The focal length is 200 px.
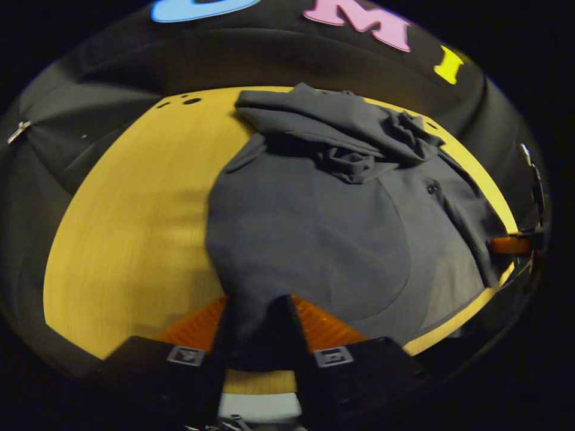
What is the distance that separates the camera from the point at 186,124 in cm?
30.1

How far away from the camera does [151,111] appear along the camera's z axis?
36.6 centimetres

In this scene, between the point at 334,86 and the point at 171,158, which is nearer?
the point at 171,158

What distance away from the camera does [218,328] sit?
8.7 centimetres

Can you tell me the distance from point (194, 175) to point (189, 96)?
46.0 centimetres

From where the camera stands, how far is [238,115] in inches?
12.98

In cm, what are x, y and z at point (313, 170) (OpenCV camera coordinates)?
(3.3, -6.3, 23.1)

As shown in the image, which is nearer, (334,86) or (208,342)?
(208,342)

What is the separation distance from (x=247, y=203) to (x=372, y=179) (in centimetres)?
16.0

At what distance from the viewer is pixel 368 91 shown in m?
0.506

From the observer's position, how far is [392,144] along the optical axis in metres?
0.218

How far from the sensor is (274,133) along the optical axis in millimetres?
226

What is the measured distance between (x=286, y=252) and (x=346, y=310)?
0.259 ft

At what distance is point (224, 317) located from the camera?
102 mm

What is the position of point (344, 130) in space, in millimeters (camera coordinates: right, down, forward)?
(79, -127, 223)

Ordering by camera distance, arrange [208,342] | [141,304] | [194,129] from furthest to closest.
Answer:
[194,129] → [141,304] → [208,342]

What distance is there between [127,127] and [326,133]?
2.111 ft

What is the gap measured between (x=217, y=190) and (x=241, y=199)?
0.033 m

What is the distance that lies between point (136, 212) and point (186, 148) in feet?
0.466

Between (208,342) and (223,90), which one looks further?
(223,90)

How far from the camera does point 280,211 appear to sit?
0.625 ft

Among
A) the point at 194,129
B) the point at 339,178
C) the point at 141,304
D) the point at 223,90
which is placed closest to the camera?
the point at 141,304

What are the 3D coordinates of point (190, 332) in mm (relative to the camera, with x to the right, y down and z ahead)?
(-51, 75, 78)
